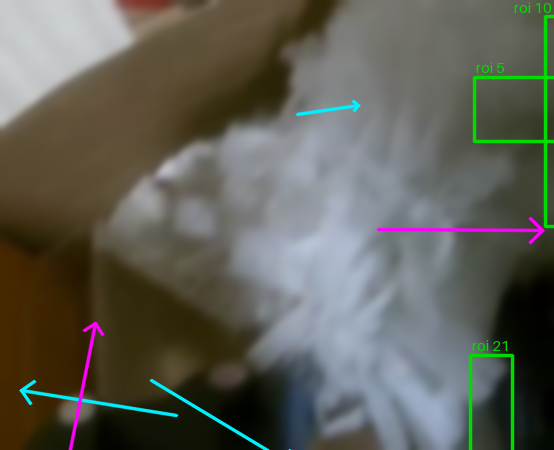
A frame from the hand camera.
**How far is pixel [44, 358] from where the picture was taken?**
approx. 198 mm

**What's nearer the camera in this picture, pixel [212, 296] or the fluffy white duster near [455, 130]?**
the fluffy white duster near [455, 130]

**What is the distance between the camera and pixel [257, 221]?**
approx. 104 mm

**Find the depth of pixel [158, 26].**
approx. 536 mm

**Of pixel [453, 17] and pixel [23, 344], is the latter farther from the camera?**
yes

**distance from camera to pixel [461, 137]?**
approx. 94 mm

